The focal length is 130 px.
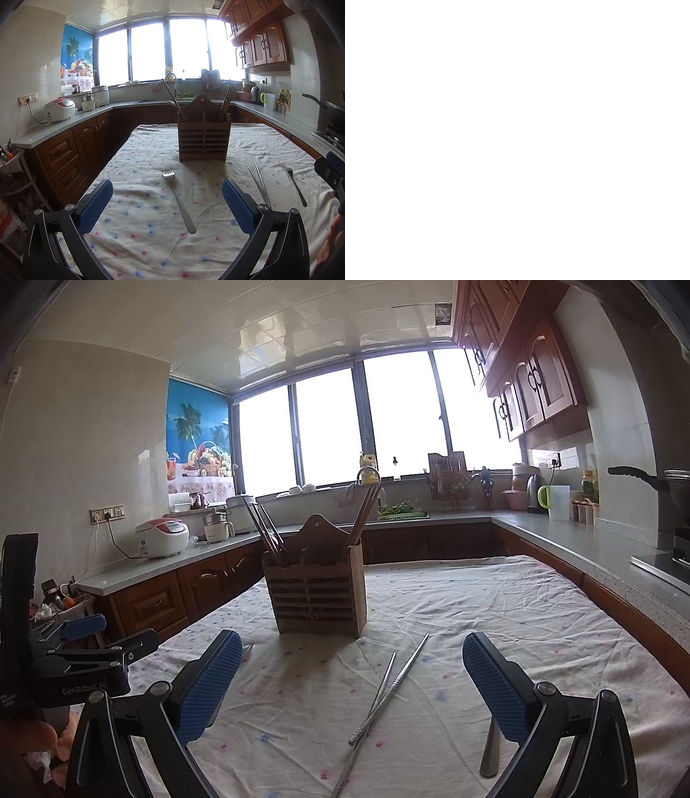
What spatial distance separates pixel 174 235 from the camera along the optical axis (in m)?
0.170

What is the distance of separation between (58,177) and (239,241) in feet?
3.380

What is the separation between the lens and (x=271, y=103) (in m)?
0.947

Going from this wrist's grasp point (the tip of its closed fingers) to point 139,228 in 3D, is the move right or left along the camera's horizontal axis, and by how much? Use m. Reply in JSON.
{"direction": "left", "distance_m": 0.044}

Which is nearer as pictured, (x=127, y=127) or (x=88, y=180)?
(x=88, y=180)

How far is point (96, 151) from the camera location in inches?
46.49

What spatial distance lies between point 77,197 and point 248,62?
7.577ft

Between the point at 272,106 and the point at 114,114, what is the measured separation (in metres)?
1.735

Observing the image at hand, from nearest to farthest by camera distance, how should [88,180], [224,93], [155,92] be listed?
1. [88,180]
2. [224,93]
3. [155,92]

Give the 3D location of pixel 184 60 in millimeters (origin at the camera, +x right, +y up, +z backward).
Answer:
(294, 1279, -1817)

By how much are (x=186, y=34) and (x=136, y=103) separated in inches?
58.78

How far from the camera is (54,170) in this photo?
0.654m

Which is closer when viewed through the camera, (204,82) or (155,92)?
(204,82)

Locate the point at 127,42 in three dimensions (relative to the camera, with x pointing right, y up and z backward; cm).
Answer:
(-66.1, 171.0, -175.7)

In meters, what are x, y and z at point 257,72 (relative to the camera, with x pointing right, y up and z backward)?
(1.340, 1.006, -1.410)

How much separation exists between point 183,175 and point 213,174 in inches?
2.96

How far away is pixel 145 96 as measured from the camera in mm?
1908

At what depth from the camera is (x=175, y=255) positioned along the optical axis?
0.446ft

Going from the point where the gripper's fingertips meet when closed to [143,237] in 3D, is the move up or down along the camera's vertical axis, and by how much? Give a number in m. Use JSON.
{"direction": "down", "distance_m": 0.116}

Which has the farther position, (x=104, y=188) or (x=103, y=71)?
(x=103, y=71)

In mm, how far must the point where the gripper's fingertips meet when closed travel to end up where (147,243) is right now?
126

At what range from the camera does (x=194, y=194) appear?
0.252 m

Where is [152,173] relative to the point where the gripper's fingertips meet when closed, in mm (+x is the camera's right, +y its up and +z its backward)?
(-33, -47, -199)

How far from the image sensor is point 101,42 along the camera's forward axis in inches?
69.73

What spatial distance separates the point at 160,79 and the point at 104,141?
128.8 cm

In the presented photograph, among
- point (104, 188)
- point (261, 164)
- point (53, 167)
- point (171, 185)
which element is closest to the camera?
point (104, 188)

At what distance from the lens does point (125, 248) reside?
145 mm
